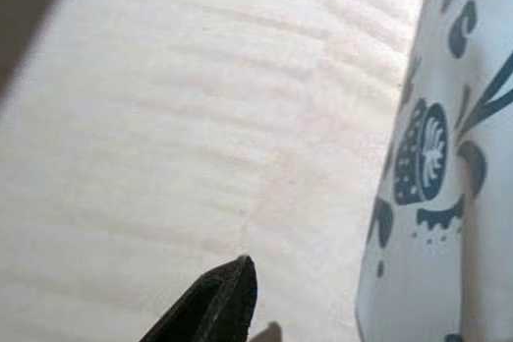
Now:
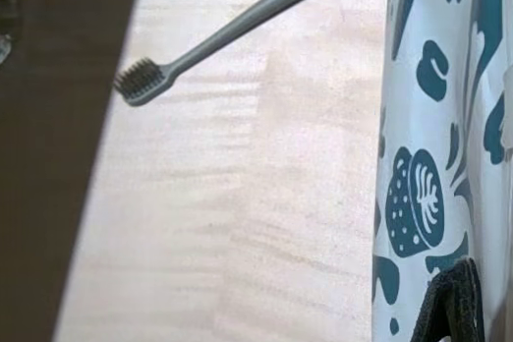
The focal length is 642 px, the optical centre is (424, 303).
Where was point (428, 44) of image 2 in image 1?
moved
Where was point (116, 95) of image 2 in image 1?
out of view
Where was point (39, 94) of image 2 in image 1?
out of view
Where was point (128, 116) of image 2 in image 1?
out of view
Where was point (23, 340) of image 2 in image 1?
out of view
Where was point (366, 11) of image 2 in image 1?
out of view
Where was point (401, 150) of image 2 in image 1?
moved
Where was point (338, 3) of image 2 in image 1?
out of view
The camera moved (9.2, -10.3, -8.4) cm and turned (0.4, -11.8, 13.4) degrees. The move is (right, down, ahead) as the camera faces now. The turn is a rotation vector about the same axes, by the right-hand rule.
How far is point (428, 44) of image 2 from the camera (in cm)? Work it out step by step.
In image 1: it moved, so can't triangulate
Depth by eye: about 13.0 cm
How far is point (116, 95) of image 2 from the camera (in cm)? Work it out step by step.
In image 1: out of view, so can't triangulate
Depth by eye: about 31.1 cm
